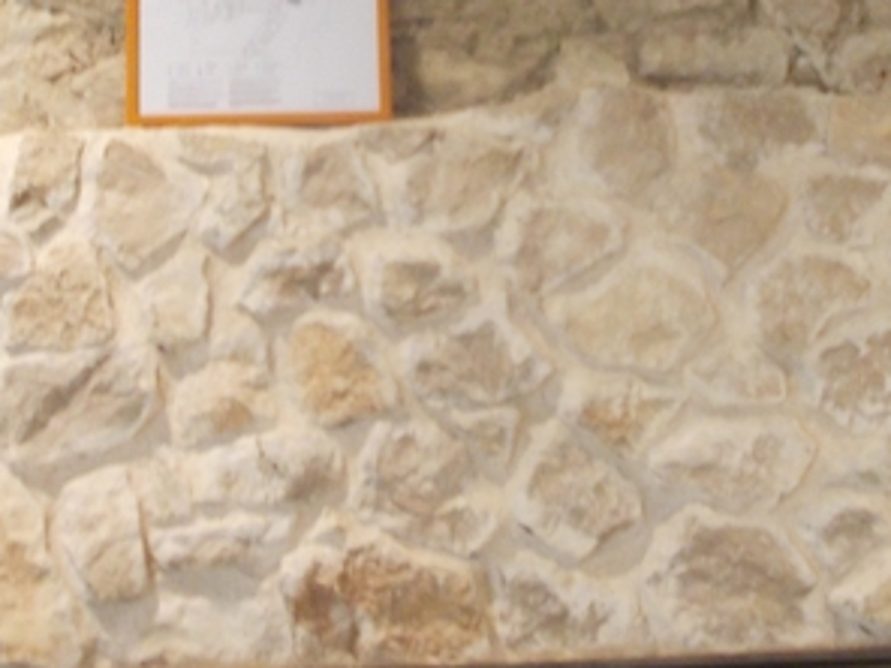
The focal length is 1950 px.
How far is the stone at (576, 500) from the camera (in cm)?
326.9
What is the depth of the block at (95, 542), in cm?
344.1
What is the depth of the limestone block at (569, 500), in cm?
326.9
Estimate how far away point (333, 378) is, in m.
3.452
